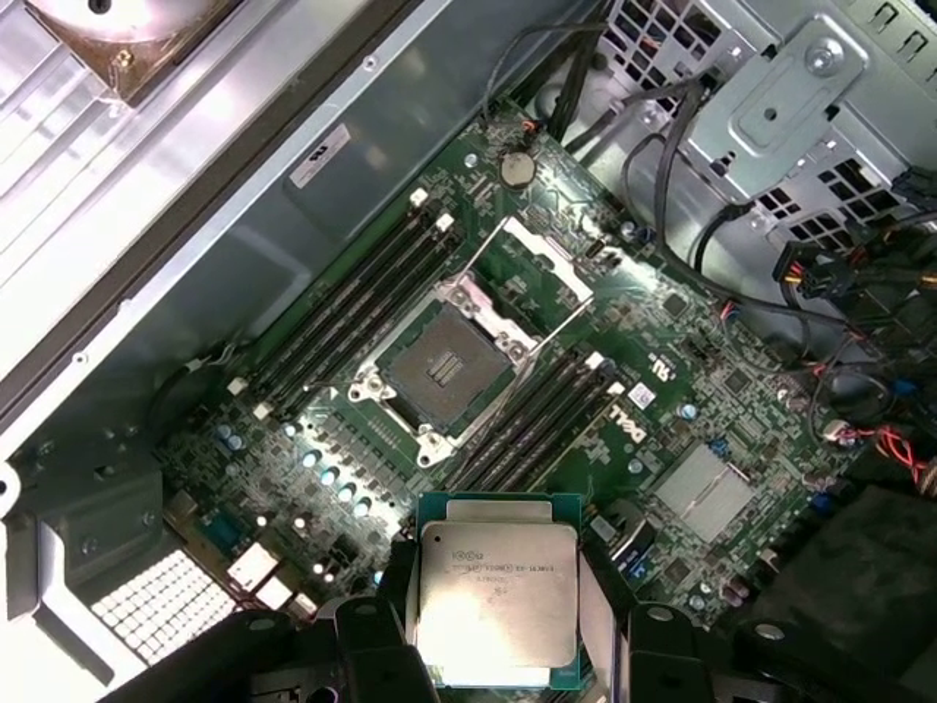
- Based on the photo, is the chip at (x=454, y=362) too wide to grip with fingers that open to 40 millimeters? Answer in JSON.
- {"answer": true}
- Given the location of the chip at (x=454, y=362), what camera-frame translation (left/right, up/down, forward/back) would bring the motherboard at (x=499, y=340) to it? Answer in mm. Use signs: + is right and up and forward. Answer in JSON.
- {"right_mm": -26, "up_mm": -13, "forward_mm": 0}
